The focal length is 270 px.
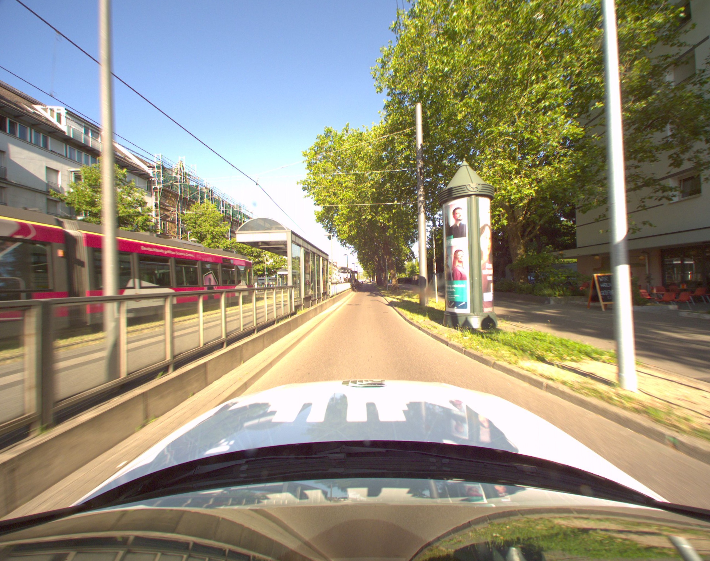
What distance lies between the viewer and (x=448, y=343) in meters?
6.42

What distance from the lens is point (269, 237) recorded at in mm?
8713

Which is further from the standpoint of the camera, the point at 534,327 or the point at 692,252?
the point at 692,252

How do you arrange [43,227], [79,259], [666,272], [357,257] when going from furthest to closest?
[357,257] > [666,272] > [79,259] > [43,227]

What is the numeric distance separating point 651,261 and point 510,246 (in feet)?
22.6

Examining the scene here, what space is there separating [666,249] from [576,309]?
8.86m

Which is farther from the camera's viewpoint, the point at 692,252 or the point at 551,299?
the point at 692,252

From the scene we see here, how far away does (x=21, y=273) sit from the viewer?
6267 mm

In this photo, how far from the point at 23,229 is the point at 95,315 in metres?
2.76

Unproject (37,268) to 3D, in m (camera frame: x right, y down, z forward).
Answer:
(-7.97, -0.26, 6.56)

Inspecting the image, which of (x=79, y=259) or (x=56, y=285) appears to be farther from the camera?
(x=79, y=259)

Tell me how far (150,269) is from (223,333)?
796cm

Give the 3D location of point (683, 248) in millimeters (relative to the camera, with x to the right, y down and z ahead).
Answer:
(16064, -1473, 13185)

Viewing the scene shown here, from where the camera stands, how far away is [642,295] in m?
11.7

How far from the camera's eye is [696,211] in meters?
12.5

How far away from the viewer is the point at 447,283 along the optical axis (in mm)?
8526

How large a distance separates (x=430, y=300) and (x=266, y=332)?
13431mm

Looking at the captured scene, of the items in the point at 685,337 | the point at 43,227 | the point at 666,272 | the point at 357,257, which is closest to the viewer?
the point at 685,337

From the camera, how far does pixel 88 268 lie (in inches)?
309

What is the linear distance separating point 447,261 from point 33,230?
36.2ft

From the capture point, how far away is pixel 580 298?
12.5 metres

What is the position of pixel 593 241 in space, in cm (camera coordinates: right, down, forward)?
(1604, -254, 1821)

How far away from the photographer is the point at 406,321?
1042cm
